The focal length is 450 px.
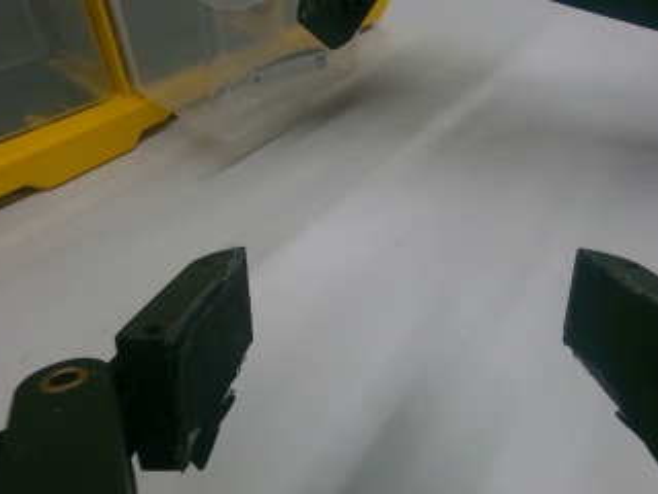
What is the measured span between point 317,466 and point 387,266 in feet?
0.32

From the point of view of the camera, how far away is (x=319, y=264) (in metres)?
0.22

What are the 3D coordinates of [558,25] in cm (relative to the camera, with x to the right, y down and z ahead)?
(23.7, -22.8, 43.8)

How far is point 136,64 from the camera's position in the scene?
0.24m

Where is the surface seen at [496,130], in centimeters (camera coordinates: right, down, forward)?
(11.7, -8.1, 30.2)

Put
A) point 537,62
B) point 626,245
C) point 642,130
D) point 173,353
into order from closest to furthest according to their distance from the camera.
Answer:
point 173,353
point 626,245
point 642,130
point 537,62

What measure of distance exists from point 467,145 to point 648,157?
0.13m

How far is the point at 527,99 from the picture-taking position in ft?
1.09

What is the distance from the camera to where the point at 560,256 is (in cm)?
22.7

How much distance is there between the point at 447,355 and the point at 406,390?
0.082ft

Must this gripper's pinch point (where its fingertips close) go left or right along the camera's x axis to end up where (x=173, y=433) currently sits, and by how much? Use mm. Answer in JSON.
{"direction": "left", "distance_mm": 43}

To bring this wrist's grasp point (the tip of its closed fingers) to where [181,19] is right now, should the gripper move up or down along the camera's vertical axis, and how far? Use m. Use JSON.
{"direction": "up", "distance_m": 0.111}

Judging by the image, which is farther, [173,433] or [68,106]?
[68,106]

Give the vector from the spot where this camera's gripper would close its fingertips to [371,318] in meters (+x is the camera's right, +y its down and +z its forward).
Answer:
(-0.001, 0.024, 0.087)

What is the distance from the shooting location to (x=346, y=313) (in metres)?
0.20

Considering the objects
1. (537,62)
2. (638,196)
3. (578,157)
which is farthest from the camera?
(537,62)

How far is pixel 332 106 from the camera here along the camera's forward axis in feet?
1.02

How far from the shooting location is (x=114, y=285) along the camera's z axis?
0.21m

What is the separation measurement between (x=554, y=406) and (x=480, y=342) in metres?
0.04

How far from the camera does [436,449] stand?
161mm

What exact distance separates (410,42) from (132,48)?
24.2 cm

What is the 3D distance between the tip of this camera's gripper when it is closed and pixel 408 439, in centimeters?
8.3

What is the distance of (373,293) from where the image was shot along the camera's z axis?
0.21m

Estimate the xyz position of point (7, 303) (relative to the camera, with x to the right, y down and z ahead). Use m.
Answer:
(-0.133, 0.024, 0.198)

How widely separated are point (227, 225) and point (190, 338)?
167 mm

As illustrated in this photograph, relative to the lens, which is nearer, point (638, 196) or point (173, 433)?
point (173, 433)
